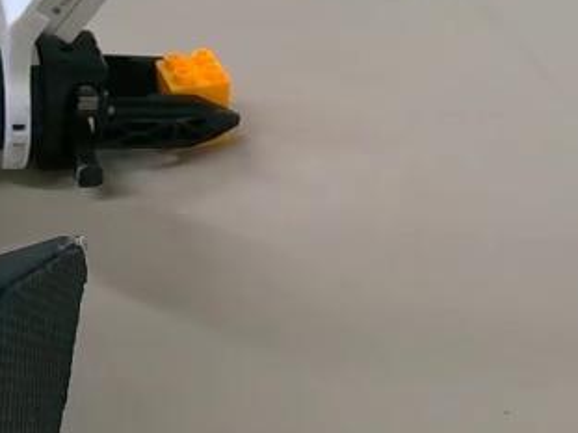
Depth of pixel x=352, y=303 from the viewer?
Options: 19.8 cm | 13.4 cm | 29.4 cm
29.4 cm
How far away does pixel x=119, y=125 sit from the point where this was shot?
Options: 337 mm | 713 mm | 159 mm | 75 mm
337 mm
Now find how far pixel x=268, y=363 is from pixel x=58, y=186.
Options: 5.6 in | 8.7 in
5.6 in
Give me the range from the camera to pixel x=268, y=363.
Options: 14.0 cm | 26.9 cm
26.9 cm
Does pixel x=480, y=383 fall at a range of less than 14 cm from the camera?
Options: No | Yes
No
